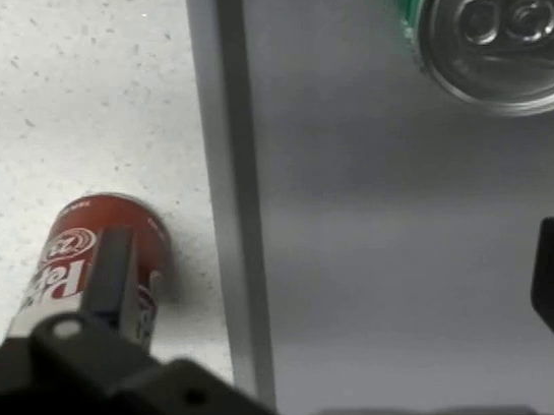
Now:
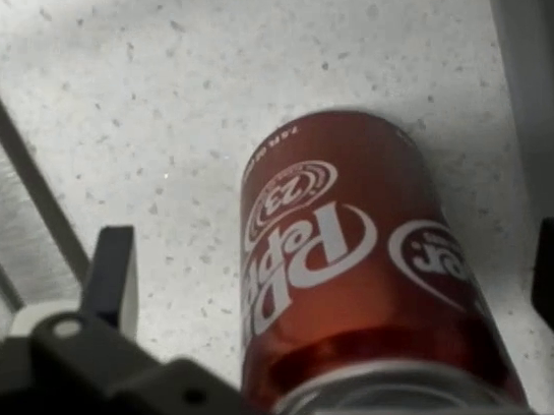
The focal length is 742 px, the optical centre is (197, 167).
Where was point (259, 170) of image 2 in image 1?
[61, 222]
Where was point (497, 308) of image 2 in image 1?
[205, 335]
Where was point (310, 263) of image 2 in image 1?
[54, 294]
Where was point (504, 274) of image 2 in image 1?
[211, 315]
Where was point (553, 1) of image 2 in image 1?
[248, 169]
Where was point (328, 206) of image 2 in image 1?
[79, 262]
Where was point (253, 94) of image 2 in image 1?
[70, 172]
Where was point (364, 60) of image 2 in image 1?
[141, 170]
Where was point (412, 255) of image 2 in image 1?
hidden
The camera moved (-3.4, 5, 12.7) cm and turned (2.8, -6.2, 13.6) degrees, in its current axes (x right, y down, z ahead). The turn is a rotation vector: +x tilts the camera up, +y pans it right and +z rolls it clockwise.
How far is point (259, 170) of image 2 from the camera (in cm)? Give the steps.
Same point in image 1: (61, 222)
Lens distortion: small
With the camera's turn undone = (61, 222) rotated by (-2.8, 6.2, -13.6) degrees = (162, 278)
Disparity in y = 278 − 170 = 108 px
Pixels from centre = 278 − 167 = 111 px
Depth = (focal length × move down − pixels from centre × move ahead) / disparity = (742 × 5 − 111 × 12.7) / 108 = (3710 − 1409.7) / 108 = 2300.3 / 108 = 21.3 cm
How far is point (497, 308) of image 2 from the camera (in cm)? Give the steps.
Same point in image 1: (205, 335)
Lens distortion: small
With the camera's turn undone = (205, 335) rotated by (-2.8, 6.2, -13.6) degrees = (330, 359)
Disparity in x = 330 − 497 = -167 px
Pixels from centre = 330 − 197 = 133 px
Depth = (focal length × move right − pixels from centre × move ahead) / disparity = (742 × (-3.4) − 133 × 12.7) / (-167) = (-2522.8 − 1689.1) / (-167) = -4211.9 / (-167) = 25.2 cm
